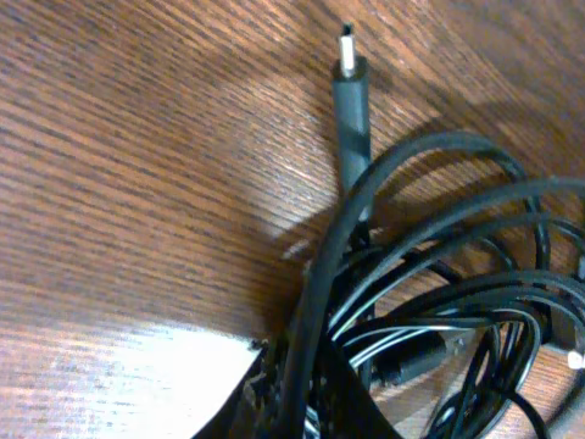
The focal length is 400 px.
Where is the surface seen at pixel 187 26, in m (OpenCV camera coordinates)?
(-0.018, -0.033, 0.068)

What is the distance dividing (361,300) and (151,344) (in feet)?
0.165

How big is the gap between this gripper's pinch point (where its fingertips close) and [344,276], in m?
0.022

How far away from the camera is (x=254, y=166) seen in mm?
82

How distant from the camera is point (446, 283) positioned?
11.9 centimetres

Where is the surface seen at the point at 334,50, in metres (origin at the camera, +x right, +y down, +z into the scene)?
(0.008, -0.034, 0.079)

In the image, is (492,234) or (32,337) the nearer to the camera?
(32,337)

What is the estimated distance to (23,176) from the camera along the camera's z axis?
0.068 m

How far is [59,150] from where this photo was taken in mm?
68

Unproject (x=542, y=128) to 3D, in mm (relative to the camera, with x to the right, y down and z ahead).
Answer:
(72, -26, 110)

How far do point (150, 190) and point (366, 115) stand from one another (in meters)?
0.047

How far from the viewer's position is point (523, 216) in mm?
115

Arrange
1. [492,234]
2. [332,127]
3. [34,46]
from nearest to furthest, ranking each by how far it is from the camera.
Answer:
[34,46] → [332,127] → [492,234]

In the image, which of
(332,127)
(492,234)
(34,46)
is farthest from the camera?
(492,234)

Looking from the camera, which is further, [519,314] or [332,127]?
[519,314]

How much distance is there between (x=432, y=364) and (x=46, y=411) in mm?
100

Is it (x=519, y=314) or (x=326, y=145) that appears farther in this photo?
(x=519, y=314)

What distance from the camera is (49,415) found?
88 mm

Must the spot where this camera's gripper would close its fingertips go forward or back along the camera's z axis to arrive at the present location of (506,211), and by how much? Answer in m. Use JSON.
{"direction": "forward", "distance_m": 0.020}

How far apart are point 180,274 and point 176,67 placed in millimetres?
42

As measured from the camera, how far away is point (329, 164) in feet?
0.292

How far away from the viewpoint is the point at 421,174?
0.100 m

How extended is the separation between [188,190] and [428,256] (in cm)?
6.4

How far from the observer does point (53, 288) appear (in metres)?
0.077

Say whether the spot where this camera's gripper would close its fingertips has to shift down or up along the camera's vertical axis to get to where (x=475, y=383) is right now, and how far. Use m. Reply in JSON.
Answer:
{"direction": "down", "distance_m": 0.026}

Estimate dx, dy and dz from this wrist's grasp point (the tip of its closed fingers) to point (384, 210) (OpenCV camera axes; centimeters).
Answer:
(2.0, -3.6, 0.5)

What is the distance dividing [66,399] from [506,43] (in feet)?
0.430
